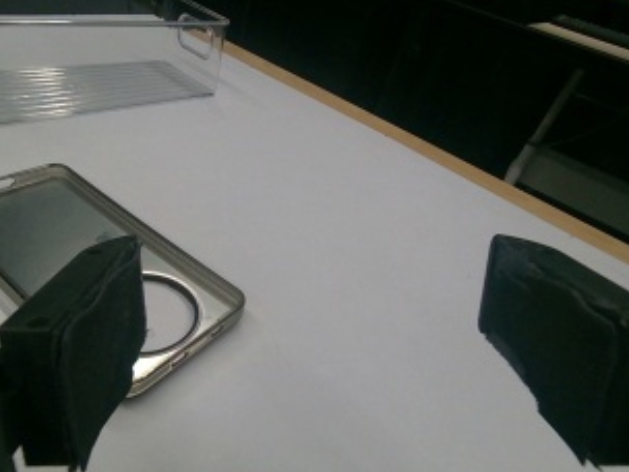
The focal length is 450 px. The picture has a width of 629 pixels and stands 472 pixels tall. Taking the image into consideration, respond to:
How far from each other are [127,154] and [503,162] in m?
1.631

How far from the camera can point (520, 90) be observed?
1592 millimetres

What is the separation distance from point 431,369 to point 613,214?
1.646m

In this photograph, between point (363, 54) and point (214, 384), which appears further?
point (363, 54)

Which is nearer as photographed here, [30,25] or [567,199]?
[30,25]

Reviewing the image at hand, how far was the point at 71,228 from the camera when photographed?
0.245 meters

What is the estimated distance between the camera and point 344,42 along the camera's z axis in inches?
60.51

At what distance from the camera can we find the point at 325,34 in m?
1.539

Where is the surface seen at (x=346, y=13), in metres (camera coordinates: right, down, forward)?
(0.103, -0.734, 1.489)

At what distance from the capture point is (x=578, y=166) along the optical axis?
1.613 metres

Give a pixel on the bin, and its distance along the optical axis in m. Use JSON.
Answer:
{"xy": [42, 61], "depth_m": 0.330}

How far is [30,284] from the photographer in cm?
20.8

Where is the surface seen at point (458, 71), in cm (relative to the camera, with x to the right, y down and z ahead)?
(50.3, -58.2, 163.4)

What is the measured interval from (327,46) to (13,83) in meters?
1.352

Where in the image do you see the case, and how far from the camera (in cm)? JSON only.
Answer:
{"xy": [32, 226], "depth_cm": 23.8}

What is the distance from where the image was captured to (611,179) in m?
1.569

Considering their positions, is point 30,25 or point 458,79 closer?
point 30,25

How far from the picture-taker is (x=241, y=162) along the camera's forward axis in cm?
35.9

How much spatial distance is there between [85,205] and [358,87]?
1461 mm
